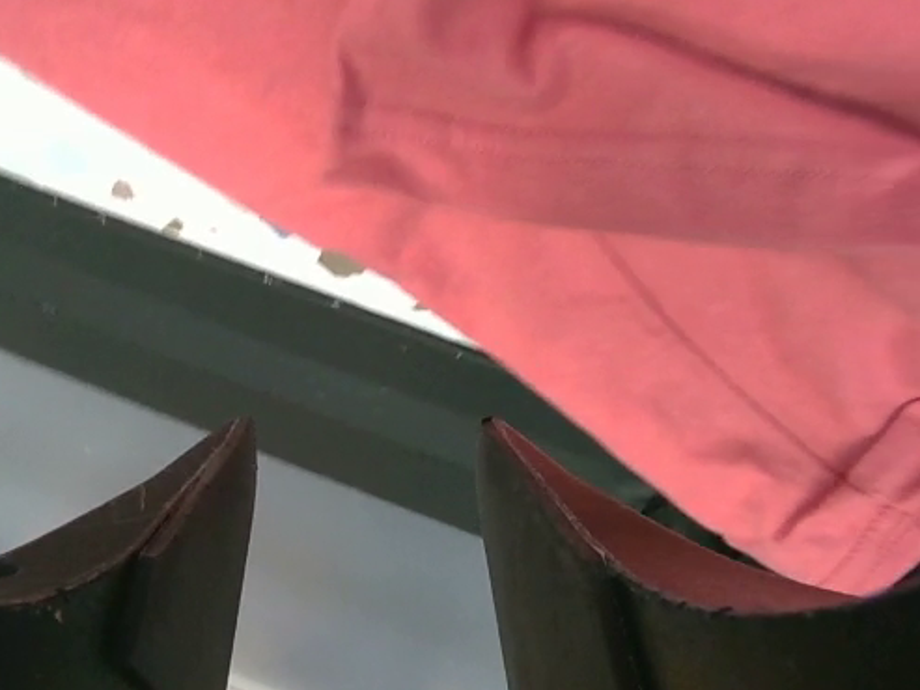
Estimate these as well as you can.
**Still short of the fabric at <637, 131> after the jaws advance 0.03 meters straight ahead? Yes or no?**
yes

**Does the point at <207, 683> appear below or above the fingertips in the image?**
below

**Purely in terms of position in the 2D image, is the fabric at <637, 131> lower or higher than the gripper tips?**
higher

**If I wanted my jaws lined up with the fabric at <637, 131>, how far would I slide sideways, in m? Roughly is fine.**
right 0.06 meters

